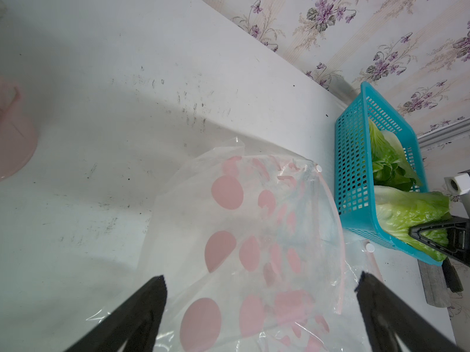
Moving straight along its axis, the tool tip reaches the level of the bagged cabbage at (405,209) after ten inches.
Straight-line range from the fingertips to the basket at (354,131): seventeen inches.
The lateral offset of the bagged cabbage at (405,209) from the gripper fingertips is eleven inches to the right.
